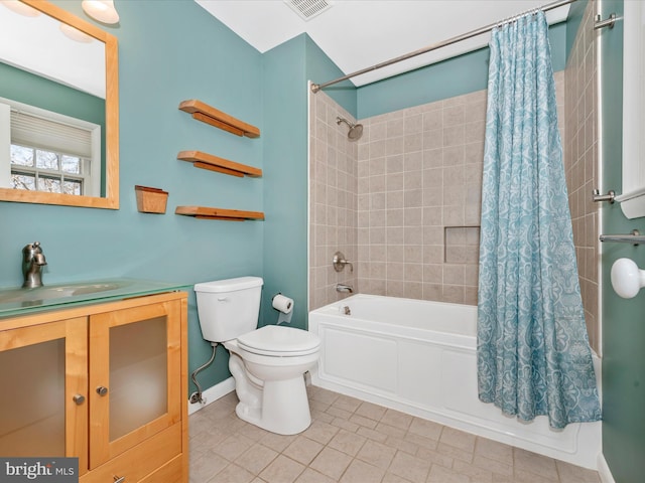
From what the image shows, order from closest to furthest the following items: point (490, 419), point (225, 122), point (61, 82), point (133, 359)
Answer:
point (133, 359)
point (61, 82)
point (490, 419)
point (225, 122)

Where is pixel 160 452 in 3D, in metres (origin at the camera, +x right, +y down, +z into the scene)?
(-0.63, 0.82, 1.16)

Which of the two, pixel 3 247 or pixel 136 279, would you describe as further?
pixel 136 279

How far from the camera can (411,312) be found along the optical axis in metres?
2.54

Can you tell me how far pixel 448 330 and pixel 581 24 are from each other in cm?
210

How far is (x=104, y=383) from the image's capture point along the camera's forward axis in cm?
99

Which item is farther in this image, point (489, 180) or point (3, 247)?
point (489, 180)

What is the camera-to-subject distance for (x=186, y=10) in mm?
1820

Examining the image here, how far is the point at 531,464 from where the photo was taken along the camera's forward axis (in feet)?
4.69

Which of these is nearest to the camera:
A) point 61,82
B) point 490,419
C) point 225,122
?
point 61,82

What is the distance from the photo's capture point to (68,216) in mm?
1317

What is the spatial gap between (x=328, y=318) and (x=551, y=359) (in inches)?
50.2

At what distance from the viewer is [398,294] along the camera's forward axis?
272 centimetres

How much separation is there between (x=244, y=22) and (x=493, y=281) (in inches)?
91.6

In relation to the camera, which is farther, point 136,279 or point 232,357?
point 232,357

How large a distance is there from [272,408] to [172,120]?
5.72ft

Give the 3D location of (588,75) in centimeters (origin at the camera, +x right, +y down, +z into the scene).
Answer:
(137, -85, 154)

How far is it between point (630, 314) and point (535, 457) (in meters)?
0.90

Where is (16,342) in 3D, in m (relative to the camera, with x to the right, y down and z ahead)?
(-0.84, 0.28, 0.82)

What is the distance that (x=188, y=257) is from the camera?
1.83 meters

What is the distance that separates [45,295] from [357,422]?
1.63 meters

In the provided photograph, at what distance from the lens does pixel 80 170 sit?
1351mm

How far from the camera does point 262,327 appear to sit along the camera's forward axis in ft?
7.14
